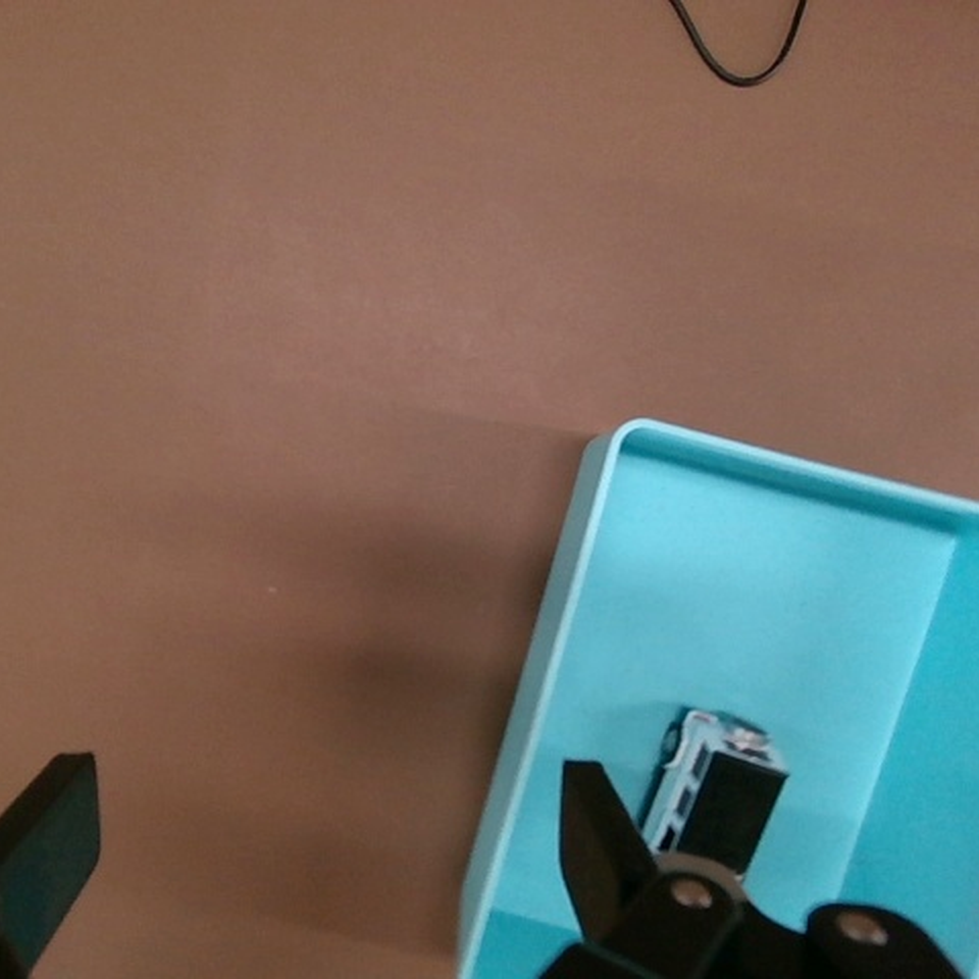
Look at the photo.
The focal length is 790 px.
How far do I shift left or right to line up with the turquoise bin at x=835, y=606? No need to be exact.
275 mm right

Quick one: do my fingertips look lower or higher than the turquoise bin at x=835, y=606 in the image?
lower

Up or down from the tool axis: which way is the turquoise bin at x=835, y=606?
down

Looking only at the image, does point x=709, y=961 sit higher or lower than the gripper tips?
lower

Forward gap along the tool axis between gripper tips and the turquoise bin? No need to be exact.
289 mm

